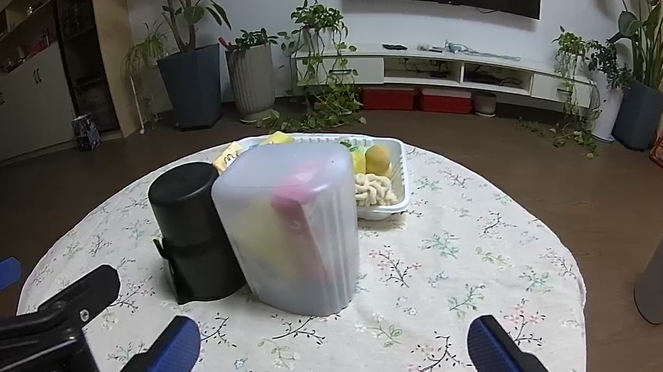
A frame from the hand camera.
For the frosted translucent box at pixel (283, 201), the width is 0.104 m.
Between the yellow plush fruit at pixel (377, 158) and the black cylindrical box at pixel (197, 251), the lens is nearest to the black cylindrical box.
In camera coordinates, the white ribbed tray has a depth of 0.401 m.
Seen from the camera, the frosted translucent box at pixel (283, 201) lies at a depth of 0.219 m.
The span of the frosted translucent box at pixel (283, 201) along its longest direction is 0.147 m.
